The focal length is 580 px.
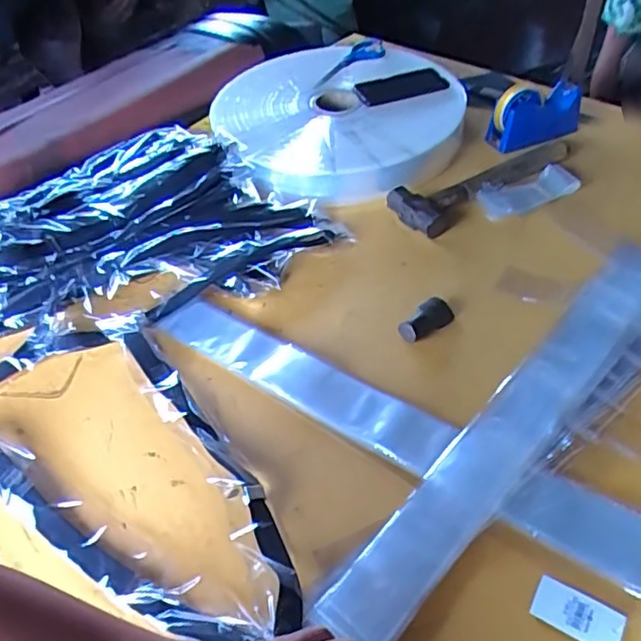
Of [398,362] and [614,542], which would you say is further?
[398,362]

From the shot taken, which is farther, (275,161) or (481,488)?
(275,161)

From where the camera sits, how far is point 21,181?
1.002 m

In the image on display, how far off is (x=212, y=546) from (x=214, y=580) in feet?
0.110

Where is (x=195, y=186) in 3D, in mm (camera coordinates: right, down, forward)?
(-190, -203, 886)

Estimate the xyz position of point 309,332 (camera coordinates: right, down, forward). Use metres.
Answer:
(-0.014, 0.016, 0.756)

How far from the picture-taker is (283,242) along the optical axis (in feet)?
2.773

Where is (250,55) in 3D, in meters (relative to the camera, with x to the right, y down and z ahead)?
(-0.139, -0.525, 1.160)

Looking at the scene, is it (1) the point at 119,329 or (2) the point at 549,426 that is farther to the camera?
(1) the point at 119,329

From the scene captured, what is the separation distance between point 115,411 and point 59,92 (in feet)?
2.808

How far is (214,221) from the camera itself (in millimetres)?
852

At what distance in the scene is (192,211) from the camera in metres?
0.892

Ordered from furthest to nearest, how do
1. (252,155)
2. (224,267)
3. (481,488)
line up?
(252,155), (224,267), (481,488)

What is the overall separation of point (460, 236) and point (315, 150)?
0.984 feet

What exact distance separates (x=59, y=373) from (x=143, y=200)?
0.989 ft

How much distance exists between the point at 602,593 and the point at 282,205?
2.184 ft

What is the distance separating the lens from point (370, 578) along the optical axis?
542 mm

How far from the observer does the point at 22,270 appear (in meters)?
0.790

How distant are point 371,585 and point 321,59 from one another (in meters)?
1.044

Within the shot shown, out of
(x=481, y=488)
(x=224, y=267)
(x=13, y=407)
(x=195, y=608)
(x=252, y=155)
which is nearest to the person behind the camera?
(x=195, y=608)

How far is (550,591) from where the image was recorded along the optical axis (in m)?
0.522

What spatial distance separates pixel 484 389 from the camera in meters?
0.709

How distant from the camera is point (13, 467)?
642 mm
